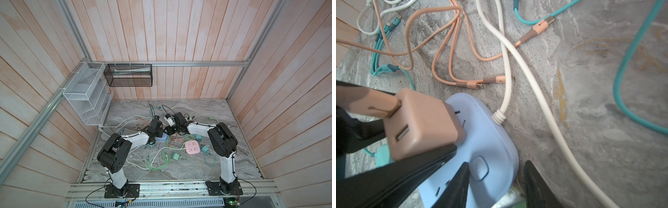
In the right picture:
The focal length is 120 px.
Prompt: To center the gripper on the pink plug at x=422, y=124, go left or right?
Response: From the hand's current position, the pink plug at x=422, y=124 is to the left.

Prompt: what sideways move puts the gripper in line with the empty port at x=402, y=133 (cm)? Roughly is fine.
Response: In the left-right direction, the empty port at x=402, y=133 is displaced from the claw by 5 centimetres left.

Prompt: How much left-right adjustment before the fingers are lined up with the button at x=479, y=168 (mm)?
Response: Taken left-right from the claw, the button at x=479, y=168 is located 10 millimetres left.

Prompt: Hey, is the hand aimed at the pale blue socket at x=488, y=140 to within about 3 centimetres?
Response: yep

